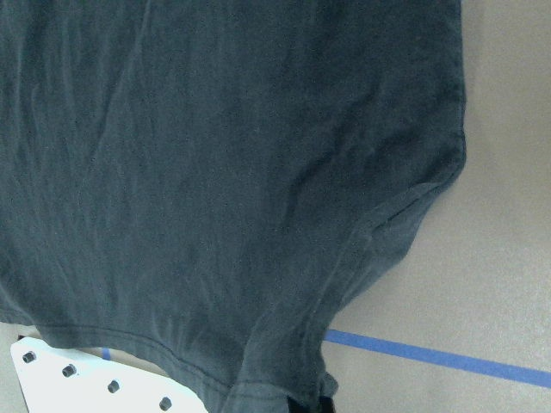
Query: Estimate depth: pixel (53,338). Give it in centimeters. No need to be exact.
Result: 39
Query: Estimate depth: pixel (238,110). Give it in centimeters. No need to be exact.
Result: 25
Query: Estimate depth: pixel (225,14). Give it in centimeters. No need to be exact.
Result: 23
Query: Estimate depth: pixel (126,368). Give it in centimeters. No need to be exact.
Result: 37
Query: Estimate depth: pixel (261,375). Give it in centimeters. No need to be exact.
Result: 16
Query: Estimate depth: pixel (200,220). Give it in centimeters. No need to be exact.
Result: 28
